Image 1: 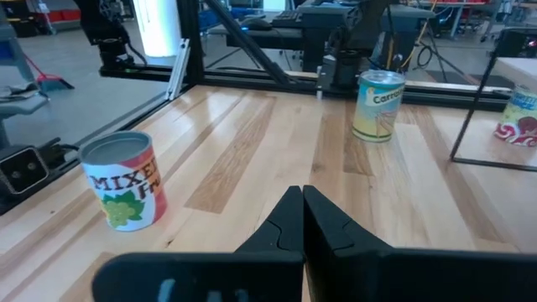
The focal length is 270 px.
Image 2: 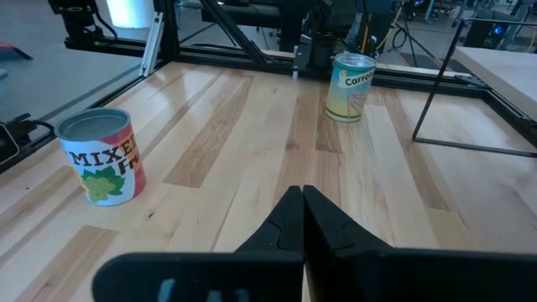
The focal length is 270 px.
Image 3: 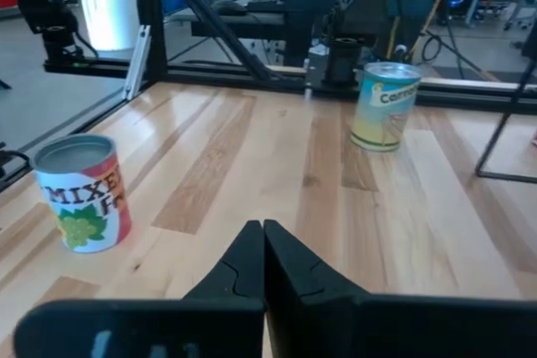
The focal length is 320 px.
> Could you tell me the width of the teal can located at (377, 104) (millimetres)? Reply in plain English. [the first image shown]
The breadth of the teal can located at (377, 104) is about 63 mm.
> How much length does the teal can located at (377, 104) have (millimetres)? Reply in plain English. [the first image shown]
Taking its longest dimension, the teal can located at (377, 104) measures about 111 mm.
